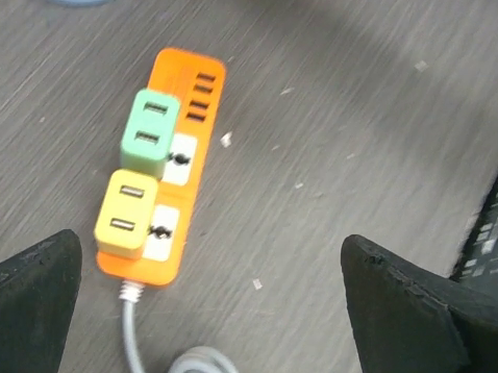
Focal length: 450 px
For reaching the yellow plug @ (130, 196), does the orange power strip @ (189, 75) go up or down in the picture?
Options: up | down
down
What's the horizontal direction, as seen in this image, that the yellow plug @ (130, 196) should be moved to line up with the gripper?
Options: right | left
right
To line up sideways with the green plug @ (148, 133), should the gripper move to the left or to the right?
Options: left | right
left
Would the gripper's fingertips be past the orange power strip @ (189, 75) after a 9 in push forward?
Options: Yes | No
Yes
